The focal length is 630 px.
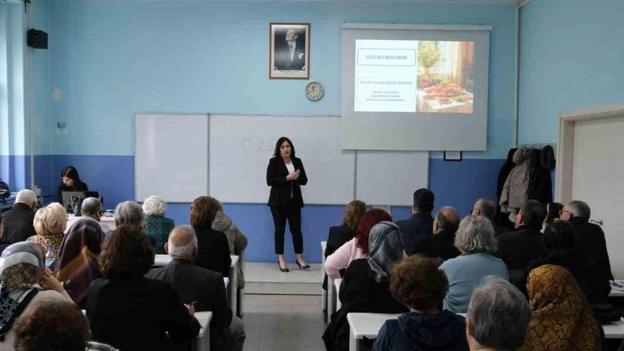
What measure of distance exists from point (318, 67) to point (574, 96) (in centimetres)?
310

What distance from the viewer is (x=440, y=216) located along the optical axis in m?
4.87

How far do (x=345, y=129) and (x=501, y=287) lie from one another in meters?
6.28

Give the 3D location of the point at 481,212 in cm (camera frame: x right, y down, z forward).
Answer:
(143, 31, 536)

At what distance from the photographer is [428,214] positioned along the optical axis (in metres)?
5.24

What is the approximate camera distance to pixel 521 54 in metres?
8.22

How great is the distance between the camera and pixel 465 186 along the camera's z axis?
8.33 metres

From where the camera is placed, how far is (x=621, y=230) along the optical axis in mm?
5789

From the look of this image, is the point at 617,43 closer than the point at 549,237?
No

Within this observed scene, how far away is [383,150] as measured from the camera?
820 cm

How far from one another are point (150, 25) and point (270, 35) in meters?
1.56

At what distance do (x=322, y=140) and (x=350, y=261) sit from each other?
13.1ft

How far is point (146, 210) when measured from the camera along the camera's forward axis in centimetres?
508

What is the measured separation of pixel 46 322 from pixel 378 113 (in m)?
6.79

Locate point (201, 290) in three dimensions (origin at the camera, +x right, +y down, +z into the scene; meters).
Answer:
(-0.61, 0.64, 3.44)

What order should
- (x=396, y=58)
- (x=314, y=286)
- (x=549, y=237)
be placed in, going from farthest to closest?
(x=396, y=58) > (x=314, y=286) > (x=549, y=237)

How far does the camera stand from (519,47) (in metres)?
8.26

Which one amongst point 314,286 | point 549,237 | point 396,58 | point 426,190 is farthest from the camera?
point 396,58

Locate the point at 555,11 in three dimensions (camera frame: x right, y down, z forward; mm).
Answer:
(2709, -1817, 7190)

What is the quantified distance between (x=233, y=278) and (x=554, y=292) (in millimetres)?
2852

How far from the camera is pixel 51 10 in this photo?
814 centimetres

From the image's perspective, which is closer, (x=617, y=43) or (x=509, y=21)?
(x=617, y=43)
